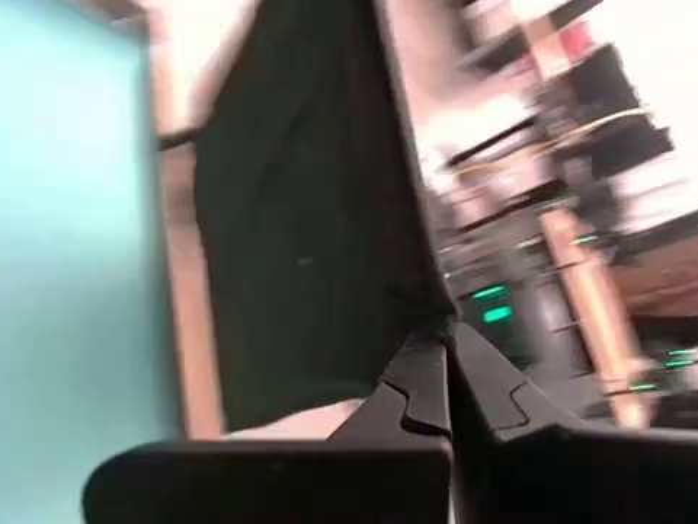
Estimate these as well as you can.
Operator: Work out how far the point at [64, 457] is from the camera's viewpoint. Report lengths in inches. Just the number.
Robot: 17.2
Operator: Is the point at [114, 185] set back farther from the camera than the point at [87, 457]?
Robot: yes
Operator: Is it more than 15in from the camera to the point at [157, 348]?
Robot: yes
Operator: Report the depth value at the point at [194, 258]. Report lengths in inches. Just the number.
Robot: 25.6
Operator: Does the point at [114, 245] lie farther from the camera than the point at [28, 405]?
Robot: yes
Operator: Distance between the point at [87, 457] and the point at [64, 457] please
Report lengths in inches. Just the number.
Robot: 0.8
